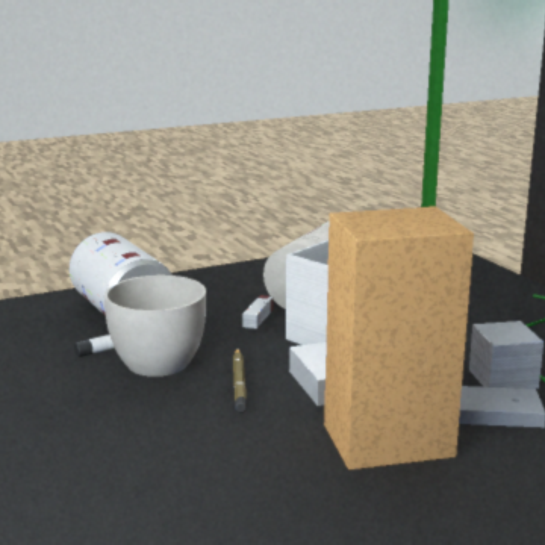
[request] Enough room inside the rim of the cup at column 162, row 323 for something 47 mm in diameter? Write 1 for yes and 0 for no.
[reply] 1
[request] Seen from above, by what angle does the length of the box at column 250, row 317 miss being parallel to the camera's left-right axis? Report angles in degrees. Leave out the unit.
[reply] 71
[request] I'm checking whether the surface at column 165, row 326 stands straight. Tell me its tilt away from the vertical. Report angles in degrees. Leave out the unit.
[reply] 2
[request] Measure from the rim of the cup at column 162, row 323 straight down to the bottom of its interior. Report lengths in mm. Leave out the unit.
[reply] 64
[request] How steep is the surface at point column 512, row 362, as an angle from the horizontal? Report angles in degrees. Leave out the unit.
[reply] 90
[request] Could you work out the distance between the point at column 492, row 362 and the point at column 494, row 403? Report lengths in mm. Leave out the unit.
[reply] 45
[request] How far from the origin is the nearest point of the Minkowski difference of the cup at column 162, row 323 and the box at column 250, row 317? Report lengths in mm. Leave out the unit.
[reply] 71
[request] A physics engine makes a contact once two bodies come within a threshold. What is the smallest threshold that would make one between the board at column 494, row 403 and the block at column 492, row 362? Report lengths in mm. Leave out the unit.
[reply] 13
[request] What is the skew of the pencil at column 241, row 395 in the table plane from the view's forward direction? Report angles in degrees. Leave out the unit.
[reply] 4
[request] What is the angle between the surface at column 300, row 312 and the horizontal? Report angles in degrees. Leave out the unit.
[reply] 90
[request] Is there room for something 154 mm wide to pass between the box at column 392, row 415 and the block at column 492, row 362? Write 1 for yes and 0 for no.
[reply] 0
